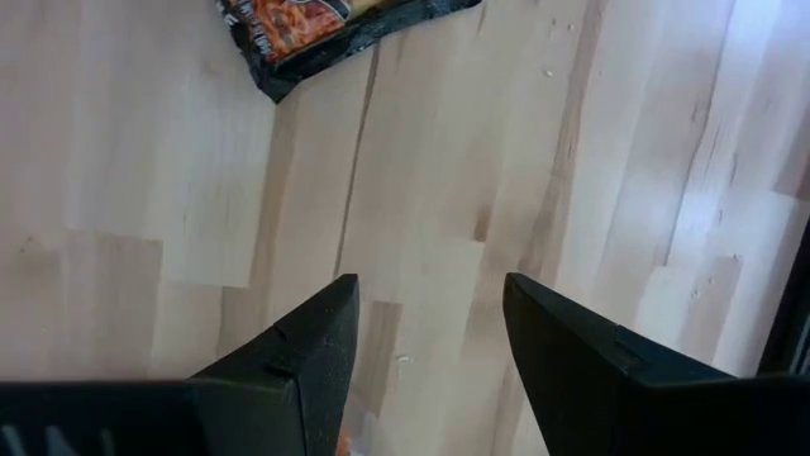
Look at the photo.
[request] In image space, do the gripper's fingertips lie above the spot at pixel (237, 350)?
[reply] Yes.
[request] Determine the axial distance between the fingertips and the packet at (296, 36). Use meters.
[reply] Approx. 0.101 m.
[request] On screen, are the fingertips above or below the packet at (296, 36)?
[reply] In the photo, the fingertips are below the packet at (296, 36).
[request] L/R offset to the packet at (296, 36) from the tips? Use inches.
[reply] It comes to 2.2 in to the left.
